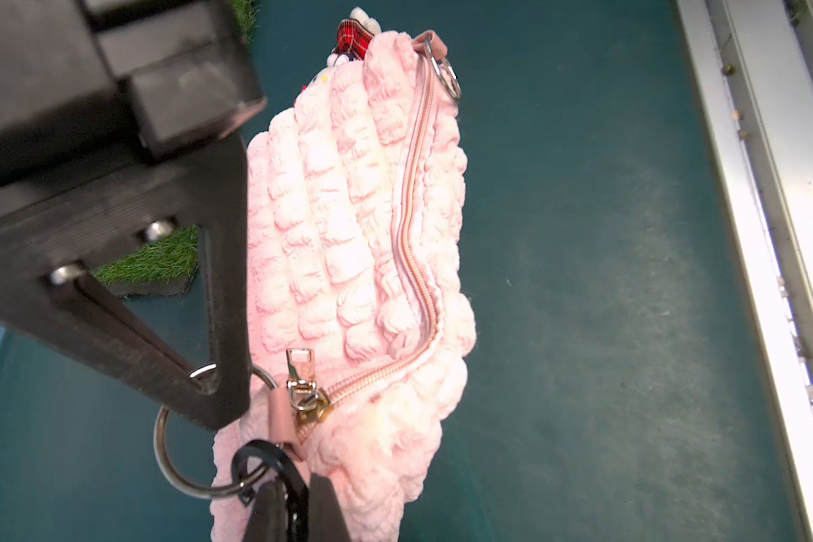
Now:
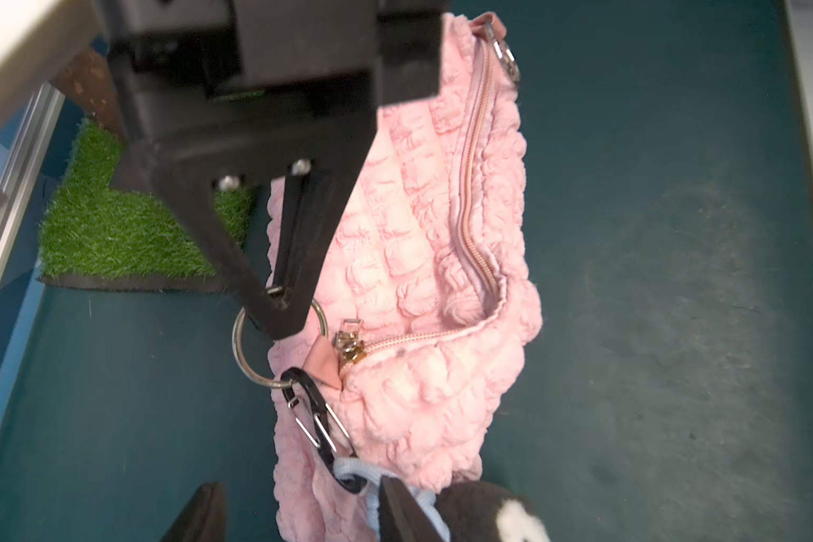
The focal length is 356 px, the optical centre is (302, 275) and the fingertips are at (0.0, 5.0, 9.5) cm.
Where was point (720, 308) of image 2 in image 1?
[639, 262]
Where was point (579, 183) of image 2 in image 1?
[514, 161]
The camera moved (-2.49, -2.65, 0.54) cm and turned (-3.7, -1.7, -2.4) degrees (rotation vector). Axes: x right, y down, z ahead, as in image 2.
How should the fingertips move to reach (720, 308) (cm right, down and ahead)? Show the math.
Match in image 1: (639, 262)
Lens distortion: small
With the camera's turn undone = (639, 262) rotated by (3.7, 1.7, 2.4) degrees = (662, 253)
Parallax in x = 662 − 720 = -58 px
Pixels from centre = 662 − 302 = 360 px
Depth = (focal length × move right − pixels from centre × move ahead) / parallax = (356 × (-2.49) − 360 × 0.54) / (-58) = (-886.44 − 194.4) / (-58) = -1080.84 / (-58) = 18.6 cm
Right of the camera ≈ 22.0 cm
Down from the camera ≈ 1.6 cm
From the fingertips = (right, down, depth) − fingertips = (22.0, 1.6, 18.6) − (0.0, 5.0, 9.5) = (22.0, -3.4, 9.1) cm
Between the fingers? no
